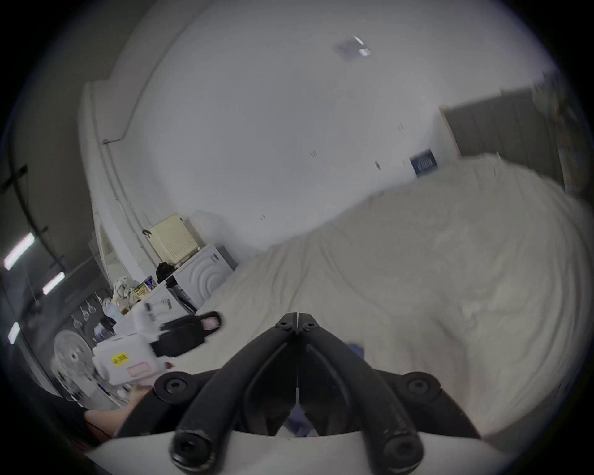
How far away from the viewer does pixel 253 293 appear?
843 millimetres

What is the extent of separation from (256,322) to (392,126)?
1.302m

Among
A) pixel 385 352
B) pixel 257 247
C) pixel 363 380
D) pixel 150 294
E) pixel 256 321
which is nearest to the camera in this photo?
pixel 363 380

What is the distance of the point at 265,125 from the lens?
1091 mm

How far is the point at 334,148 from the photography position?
1.050m

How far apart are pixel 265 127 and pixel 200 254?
3.930 feet

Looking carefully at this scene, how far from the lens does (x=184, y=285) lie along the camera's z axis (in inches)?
46.66

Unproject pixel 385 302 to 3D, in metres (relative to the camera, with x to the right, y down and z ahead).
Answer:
(0.216, 0.158, 0.373)

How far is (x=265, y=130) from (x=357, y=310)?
1.254 metres

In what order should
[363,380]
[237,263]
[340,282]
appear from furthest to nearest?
[237,263] → [340,282] → [363,380]

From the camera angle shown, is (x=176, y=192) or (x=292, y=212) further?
(x=176, y=192)

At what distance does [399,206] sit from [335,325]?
62.1 centimetres

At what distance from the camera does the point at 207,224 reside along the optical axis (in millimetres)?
1702

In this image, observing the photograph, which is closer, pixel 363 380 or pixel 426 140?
pixel 363 380

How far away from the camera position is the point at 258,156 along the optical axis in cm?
122.0

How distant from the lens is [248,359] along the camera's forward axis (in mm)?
61

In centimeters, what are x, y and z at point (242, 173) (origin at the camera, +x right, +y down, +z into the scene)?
(-43.9, -51.7, 132.2)

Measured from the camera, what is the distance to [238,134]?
1172 mm

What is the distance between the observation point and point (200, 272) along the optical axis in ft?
4.493

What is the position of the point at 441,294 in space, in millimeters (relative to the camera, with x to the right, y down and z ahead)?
(314, 122, 283)

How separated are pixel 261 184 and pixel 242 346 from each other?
3.723ft

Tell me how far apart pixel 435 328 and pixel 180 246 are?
75.63 inches

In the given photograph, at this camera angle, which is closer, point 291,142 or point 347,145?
point 347,145
